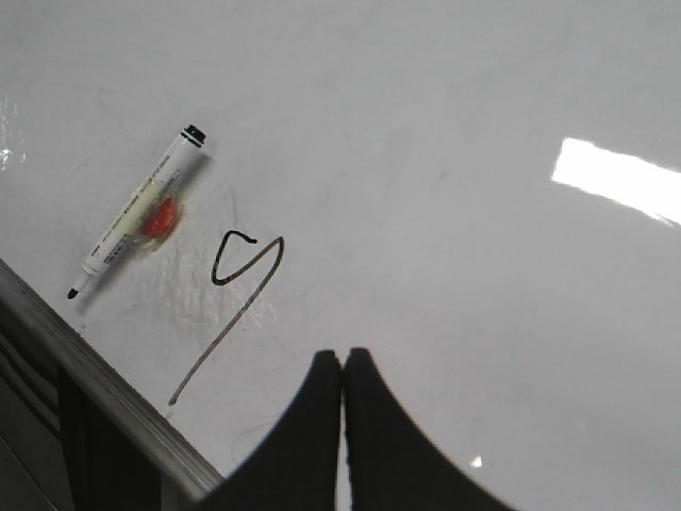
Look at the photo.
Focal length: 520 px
**Question:** What's the distance from my viewpoint to pixel x=269, y=319? No need to be exact.
**Answer:** It's about 12 inches away.

**Question:** What's the distance from my viewpoint to pixel x=194, y=356? No need to be exact.
**Answer:** It's about 13 inches away.

**Question:** What's the distance from my viewpoint to pixel x=73, y=45? No need to be exact.
**Answer:** It's about 18 inches away.

**Question:** What's the distance from my viewpoint to pixel x=151, y=91? No need to be exact.
**Answer:** It's about 16 inches away.

**Question:** What's the distance from my viewpoint to pixel x=435, y=393? No need to be exact.
**Answer:** It's about 10 inches away.

**Question:** What's the distance from my viewpoint to pixel x=615, y=280? No need to be exact.
**Answer:** It's about 10 inches away.

